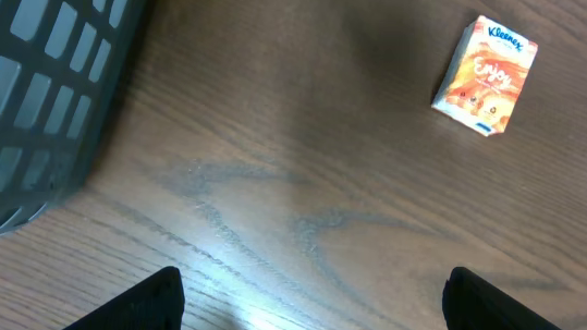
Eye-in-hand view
| spatial distance the spot at (395,68) to the spot at (585,16) (centimeters) | 16.9 |
| the spot at (174,92) depth from viewpoint (centimeters) | 26.9 |
| depth at the spot at (98,243) (centimeters) | 26.1 |
| the spot at (36,102) vs the spot at (395,68) farther | spot at (395,68) |
